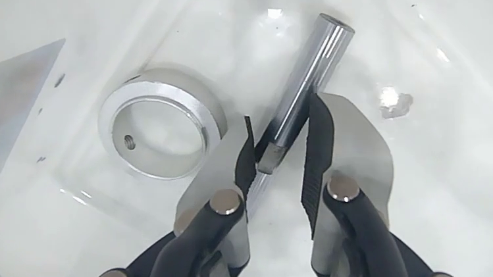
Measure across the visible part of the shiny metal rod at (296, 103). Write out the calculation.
Actual size ≈ 7.8 cm
Edges: (261, 174), (338, 20)
Apparent size = √((338 - 261)² + (174 - 20)²) = 172 px
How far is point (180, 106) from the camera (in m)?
0.14
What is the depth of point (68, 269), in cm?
19.5
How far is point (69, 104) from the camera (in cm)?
14.3
